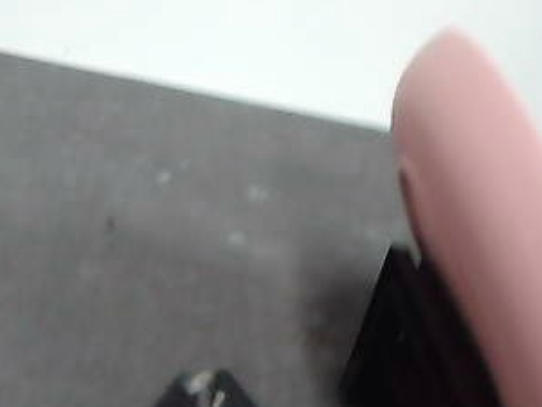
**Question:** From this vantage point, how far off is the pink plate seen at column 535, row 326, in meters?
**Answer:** I'd estimate 0.223 meters.

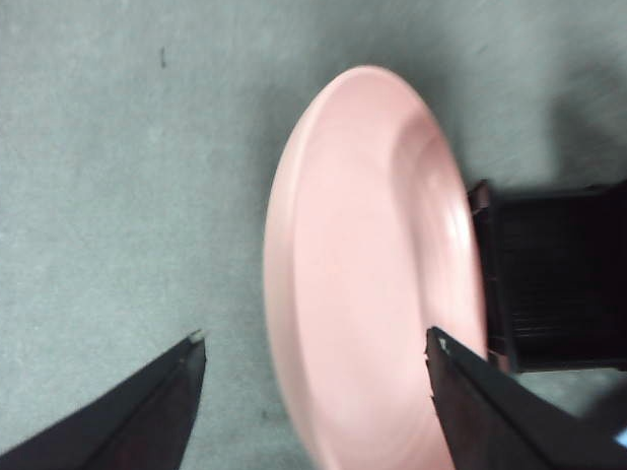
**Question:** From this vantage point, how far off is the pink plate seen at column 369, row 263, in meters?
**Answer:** I'd estimate 0.249 meters.

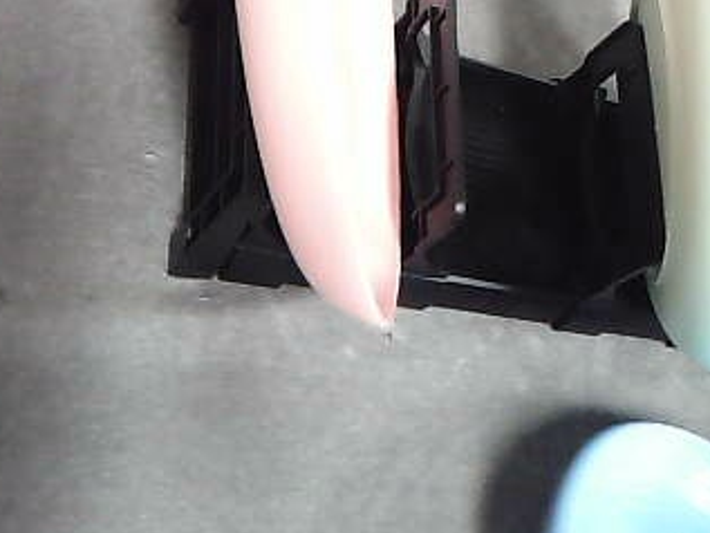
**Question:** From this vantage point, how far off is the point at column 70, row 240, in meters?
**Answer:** I'd estimate 0.364 meters.

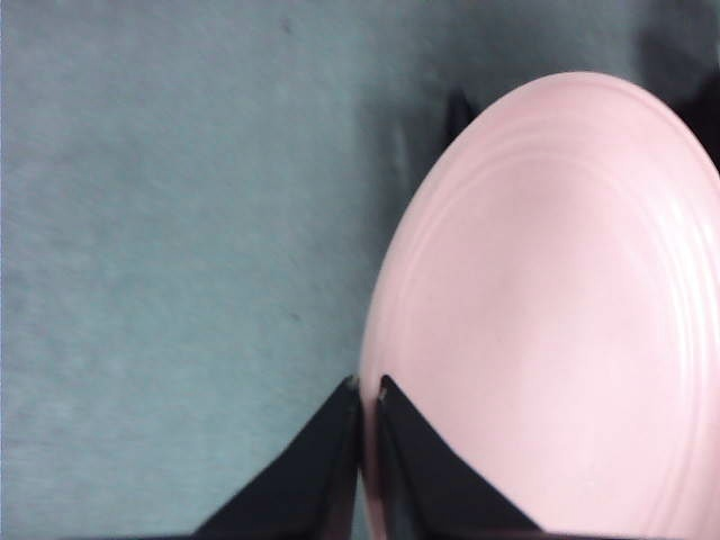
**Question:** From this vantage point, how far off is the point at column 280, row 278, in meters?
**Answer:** I'd estimate 0.403 meters.

